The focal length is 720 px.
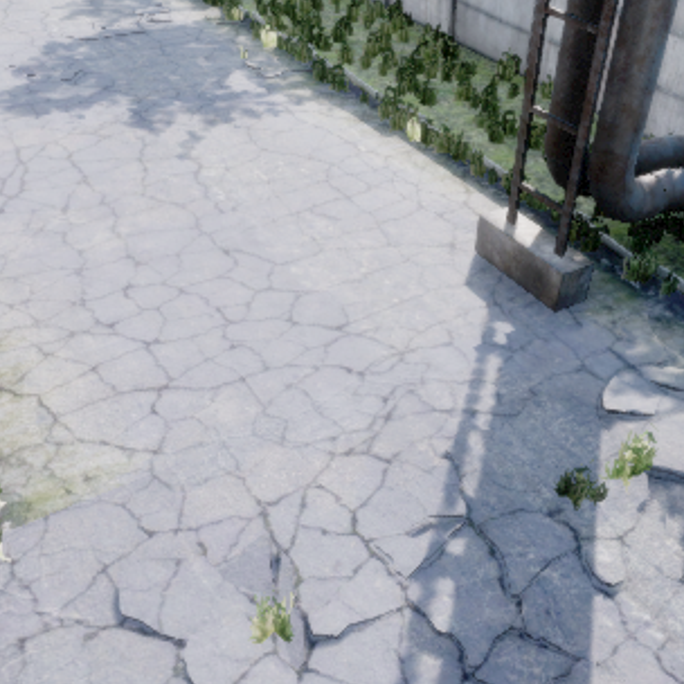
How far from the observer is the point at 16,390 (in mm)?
8344

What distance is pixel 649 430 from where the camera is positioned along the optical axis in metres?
7.51

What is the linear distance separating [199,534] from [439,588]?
2253 mm

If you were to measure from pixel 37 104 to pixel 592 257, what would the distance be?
10.5 m

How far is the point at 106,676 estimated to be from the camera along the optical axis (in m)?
5.63

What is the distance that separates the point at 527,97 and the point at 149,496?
6.39m

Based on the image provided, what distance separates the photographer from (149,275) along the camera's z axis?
10.1 metres

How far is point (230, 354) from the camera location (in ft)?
28.8

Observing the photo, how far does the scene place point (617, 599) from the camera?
588 cm

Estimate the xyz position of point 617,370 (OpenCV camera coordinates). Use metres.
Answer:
(3.37, 0.35, 8.39)

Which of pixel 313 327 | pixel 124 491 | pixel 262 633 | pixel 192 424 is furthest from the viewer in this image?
pixel 313 327

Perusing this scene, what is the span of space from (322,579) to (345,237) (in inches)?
233

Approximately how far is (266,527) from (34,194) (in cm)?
751

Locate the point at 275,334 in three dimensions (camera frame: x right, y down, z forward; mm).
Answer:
(-749, -46, 9072)

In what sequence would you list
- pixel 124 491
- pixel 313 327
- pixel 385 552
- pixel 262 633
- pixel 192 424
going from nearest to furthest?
pixel 262 633 < pixel 385 552 < pixel 124 491 < pixel 192 424 < pixel 313 327

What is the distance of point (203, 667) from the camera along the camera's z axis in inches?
220

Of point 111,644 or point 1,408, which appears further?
point 1,408

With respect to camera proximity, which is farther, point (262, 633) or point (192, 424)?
point (192, 424)

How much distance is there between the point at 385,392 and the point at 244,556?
260 centimetres

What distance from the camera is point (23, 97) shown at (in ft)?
49.1

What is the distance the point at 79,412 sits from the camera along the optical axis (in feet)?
26.4

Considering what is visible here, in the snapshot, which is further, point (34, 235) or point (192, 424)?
point (34, 235)

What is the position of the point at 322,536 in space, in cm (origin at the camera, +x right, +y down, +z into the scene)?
(-15, 182, 659)
